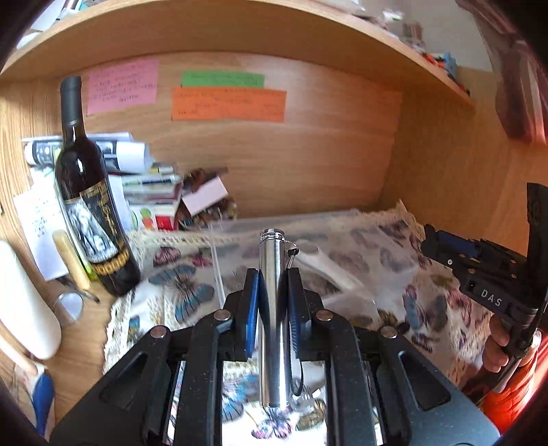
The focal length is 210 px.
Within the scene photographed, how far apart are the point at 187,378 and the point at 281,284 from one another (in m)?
0.072

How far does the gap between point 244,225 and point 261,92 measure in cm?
24.0

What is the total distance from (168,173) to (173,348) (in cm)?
28.3

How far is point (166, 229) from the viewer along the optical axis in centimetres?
29.2

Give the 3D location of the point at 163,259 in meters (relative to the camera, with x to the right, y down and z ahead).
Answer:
(-0.170, 0.058, 0.288)

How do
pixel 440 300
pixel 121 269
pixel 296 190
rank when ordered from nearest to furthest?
1. pixel 121 269
2. pixel 440 300
3. pixel 296 190

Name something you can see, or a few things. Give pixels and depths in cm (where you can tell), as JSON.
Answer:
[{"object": "silver metal cylinder", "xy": [271, 309], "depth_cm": 10.2}, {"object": "dark wine bottle", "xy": [89, 206]}, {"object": "butterfly cloth", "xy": [178, 295], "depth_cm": 24.4}]

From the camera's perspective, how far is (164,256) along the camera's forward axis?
29.0cm

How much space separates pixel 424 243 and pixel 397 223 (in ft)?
1.087

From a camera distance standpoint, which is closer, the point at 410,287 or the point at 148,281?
the point at 148,281

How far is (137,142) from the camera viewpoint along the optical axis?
0.700ft

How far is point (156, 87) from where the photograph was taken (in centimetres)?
26.2

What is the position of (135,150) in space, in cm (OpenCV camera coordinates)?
(-17.4, -9.0, 21.2)

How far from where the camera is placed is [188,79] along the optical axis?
275mm

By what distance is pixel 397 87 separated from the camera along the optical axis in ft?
1.161

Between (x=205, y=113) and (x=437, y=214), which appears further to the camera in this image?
(x=437, y=214)

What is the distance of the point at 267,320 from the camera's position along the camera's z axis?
101 millimetres

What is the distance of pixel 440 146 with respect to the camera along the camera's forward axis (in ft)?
1.080
